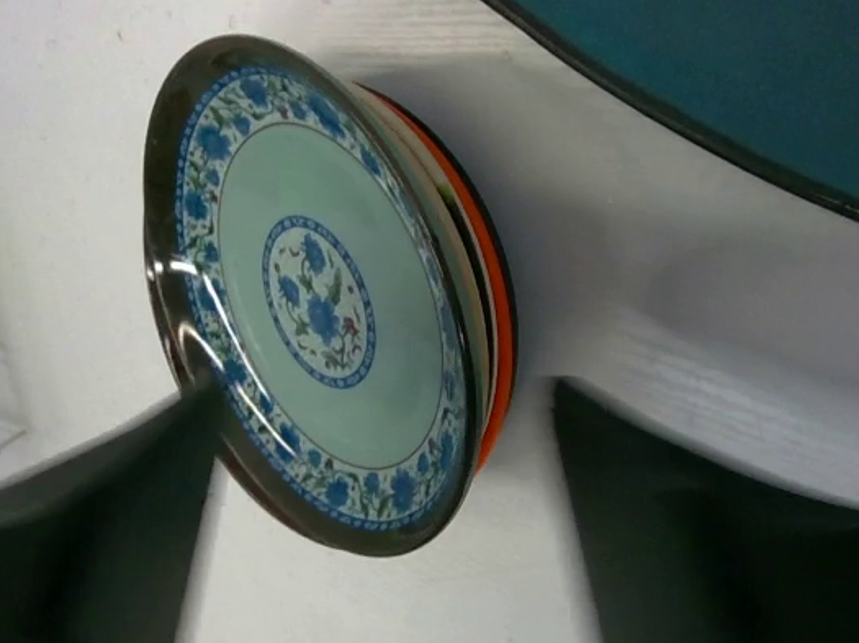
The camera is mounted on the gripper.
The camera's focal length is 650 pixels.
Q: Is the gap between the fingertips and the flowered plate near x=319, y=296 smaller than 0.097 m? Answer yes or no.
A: yes
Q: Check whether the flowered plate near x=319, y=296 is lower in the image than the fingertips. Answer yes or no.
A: No.
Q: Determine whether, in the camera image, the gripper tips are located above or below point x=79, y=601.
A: In the camera image, the gripper tips are above point x=79, y=601.
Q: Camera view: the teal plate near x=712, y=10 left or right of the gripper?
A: Pretty sure it's right.
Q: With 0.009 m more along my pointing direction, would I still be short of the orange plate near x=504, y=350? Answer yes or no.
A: yes
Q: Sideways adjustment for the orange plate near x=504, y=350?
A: About 0.032 m to the right.
